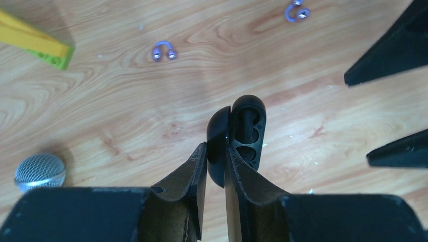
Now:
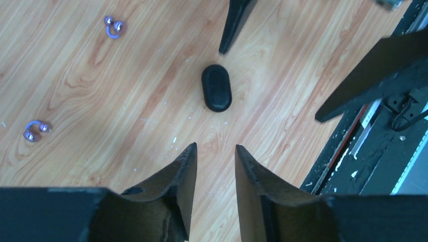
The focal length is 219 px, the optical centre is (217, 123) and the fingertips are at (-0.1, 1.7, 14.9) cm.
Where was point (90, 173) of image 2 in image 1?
[175, 119]
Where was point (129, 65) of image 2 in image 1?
[280, 54]
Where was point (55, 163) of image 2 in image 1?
[156, 90]
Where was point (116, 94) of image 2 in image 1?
[249, 70]
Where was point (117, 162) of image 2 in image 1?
[204, 127]
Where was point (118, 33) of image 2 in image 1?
[297, 19]
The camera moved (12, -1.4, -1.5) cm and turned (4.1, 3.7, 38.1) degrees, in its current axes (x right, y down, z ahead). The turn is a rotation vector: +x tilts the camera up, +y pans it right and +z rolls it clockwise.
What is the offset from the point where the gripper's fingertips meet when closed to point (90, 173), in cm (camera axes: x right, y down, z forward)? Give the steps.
Same point in image 1: (175, 119)
Lens distortion: small
Without the rotation = (175, 119) rotated by (-4.1, -3.7, -38.1) degrees = (173, 166)
Parallax in x = 173 - 90 = 83 px
Pixels from centre = 173 - 217 = -44 px
Depth = (focal length × move right - pixels from centre × move ahead) / parallax = (219 × 12 - (-44) × (-1.5)) / 83 = (2628 - 66) / 83 = 2562 / 83 = 30.9 cm
Right of the camera ≈ -18.3 cm
Down from the camera ≈ 7.1 cm
Offset = (right, down, depth) - fingertips = (-18.3, 7.1, 30.9) - (-0.1, 1.7, 14.9) = (-18.2, 5.4, 16.0) cm
Between the fingers? no
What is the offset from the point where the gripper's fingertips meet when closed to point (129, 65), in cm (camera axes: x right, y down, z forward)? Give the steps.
Same point in image 1: (280, 54)
Lens distortion: small
Without the rotation = (280, 54) rotated by (-4.1, -3.7, -38.1) degrees = (216, 52)
Parallax in x = 216 - 129 = 87 px
Pixels from centre = 216 - 217 = -1 px
Depth = (focal length × move right - pixels from centre × move ahead) / parallax = (219 × 12 - (-1) × (-1.5)) / 87 = (2628 - 1.5) / 87 = 2626.5 / 87 = 30.2 cm
Right of the camera = (x - centre x) × depth / focal length = (129 - 217) × 30.2 / 219 = -12.1 cm
Down from the camera = (y - centre y) × depth / focal length = (65 - 123) × 30.2 / 219 = -8.0 cm
Offset = (right, down, depth) - fingertips = (-12.1, -8.0, 30.2) - (-0.1, 1.7, 14.9) = (-12.0, -9.7, 15.3) cm
Between the fingers? no
